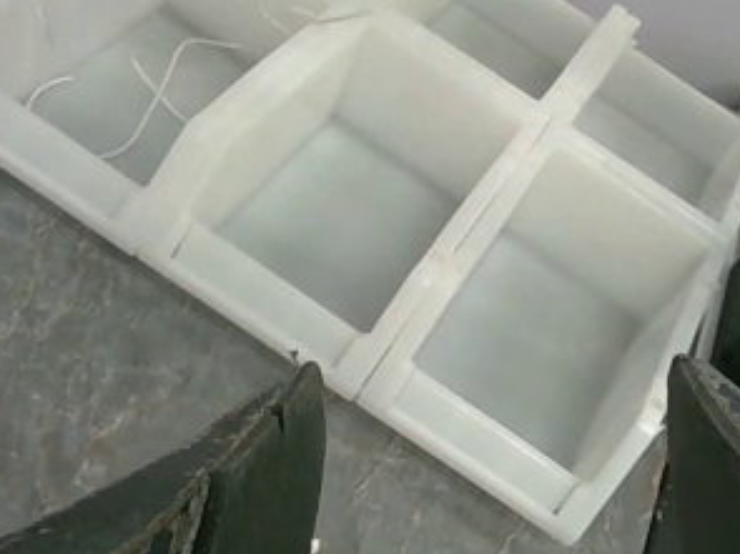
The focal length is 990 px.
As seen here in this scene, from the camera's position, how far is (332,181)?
0.562 metres

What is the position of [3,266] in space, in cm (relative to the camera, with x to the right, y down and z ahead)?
(-16.6, -0.5, 47.8)

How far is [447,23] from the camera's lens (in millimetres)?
676

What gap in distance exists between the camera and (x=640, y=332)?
54.6cm

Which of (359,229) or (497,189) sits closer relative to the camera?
(497,189)

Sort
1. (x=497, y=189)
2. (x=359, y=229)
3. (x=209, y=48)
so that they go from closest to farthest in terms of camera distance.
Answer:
(x=497, y=189) < (x=359, y=229) < (x=209, y=48)

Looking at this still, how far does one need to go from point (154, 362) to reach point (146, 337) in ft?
0.044

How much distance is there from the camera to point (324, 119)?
583 millimetres

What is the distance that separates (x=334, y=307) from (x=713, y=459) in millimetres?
404

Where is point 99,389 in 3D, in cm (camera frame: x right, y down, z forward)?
(-11.8, 5.0, 45.7)

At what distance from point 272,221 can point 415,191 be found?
0.297ft

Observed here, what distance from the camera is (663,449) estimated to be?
0.523 meters

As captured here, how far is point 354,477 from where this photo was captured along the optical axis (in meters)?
0.465

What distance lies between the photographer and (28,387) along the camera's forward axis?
448mm

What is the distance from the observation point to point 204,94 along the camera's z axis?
0.573 metres

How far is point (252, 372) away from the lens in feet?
1.583

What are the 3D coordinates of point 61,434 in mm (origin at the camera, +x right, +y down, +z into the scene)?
(-129, 67, 440)

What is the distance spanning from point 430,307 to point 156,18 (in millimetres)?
272

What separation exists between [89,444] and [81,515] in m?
0.361

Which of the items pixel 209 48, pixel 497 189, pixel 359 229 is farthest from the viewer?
pixel 209 48

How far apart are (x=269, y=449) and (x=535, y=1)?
599mm

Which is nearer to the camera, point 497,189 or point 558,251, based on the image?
point 497,189
